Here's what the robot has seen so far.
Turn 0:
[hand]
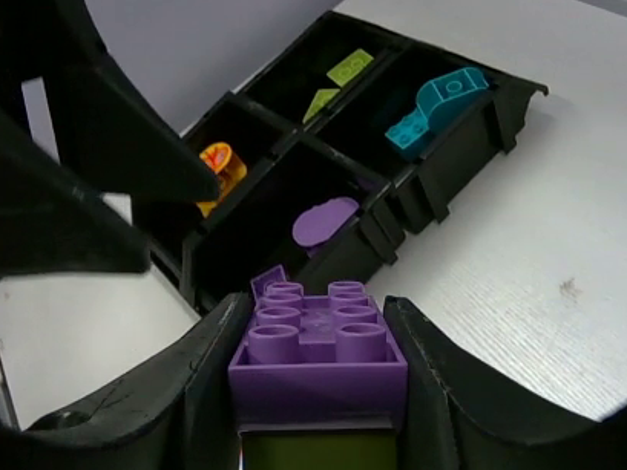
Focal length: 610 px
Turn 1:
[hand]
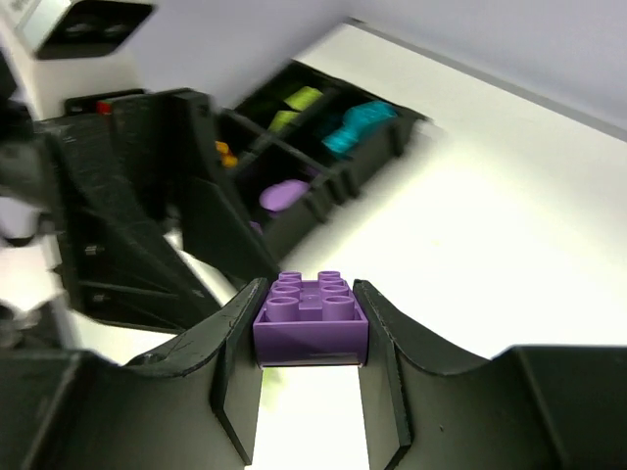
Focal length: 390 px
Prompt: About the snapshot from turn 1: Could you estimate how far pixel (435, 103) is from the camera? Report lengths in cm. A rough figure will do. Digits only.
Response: 59

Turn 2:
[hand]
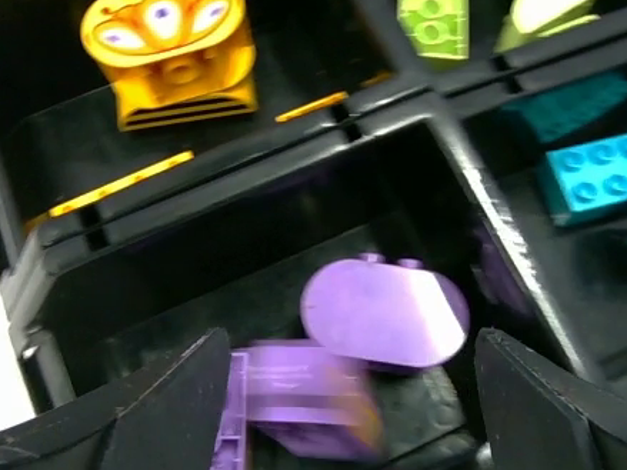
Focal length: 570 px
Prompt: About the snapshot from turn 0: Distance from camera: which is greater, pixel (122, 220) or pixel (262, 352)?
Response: pixel (122, 220)

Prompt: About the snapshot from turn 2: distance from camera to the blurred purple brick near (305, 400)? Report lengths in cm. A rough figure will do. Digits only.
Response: 20

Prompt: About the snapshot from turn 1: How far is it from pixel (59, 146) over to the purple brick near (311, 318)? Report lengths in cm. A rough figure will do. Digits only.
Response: 12

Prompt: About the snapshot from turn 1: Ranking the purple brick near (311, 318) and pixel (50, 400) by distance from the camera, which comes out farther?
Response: purple brick near (311, 318)

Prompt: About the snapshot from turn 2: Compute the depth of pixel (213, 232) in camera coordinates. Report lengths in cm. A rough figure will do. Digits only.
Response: 20

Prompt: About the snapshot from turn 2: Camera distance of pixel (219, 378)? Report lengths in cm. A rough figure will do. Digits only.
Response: 14

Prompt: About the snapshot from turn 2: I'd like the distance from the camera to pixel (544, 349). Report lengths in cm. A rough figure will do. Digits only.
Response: 17

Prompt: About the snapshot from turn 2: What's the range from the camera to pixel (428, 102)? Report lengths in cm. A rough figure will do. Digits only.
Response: 19

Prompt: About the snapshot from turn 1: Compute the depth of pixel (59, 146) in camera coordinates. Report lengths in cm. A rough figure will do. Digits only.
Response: 15

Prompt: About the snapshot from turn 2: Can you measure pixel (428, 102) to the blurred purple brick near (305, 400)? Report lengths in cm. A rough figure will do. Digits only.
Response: 11

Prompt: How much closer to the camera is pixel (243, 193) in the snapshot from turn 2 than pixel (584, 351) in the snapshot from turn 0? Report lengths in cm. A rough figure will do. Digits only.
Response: 23

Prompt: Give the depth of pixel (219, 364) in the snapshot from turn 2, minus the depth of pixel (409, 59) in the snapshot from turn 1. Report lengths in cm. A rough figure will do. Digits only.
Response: -52

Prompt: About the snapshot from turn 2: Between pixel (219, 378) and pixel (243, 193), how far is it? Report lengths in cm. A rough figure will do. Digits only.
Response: 6

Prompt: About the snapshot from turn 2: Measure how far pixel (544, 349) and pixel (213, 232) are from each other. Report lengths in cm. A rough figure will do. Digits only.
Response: 12

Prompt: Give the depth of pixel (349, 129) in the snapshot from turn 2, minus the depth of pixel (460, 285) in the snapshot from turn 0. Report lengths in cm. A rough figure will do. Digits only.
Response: -29

